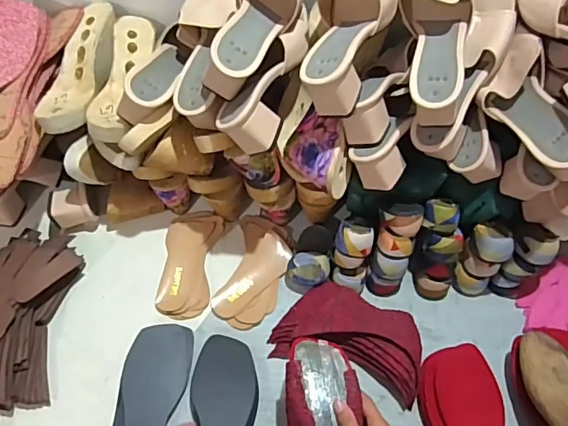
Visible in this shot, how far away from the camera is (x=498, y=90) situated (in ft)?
2.026

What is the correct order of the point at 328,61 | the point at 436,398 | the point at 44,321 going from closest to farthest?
1. the point at 328,61
2. the point at 436,398
3. the point at 44,321

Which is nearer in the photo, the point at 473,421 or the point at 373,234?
the point at 473,421

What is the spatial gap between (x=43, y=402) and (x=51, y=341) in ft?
0.288

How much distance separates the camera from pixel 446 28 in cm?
61.1

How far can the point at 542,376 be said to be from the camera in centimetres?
59.1

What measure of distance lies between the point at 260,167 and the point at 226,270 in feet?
0.603

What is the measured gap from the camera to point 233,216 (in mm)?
783

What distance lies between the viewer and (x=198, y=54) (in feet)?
2.086

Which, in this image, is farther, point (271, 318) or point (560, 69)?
point (271, 318)

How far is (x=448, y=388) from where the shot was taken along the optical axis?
0.610 metres

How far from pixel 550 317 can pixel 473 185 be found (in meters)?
0.232

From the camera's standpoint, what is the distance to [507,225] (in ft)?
2.254

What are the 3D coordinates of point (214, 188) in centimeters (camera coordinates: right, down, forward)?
(-10.4, -3.5, 72.5)

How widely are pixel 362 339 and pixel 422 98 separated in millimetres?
321

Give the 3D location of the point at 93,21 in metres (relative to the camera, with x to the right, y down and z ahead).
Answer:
(-0.285, -0.286, 0.736)

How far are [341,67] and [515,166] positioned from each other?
0.269m

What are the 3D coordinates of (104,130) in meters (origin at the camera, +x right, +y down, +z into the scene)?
(-0.235, -0.107, 0.639)

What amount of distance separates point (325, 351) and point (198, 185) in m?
0.299

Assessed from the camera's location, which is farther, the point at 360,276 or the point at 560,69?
the point at 360,276

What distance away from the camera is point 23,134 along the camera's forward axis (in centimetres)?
66.3

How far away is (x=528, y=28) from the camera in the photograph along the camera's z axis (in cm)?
60.1

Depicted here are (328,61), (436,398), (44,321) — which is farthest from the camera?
(44,321)
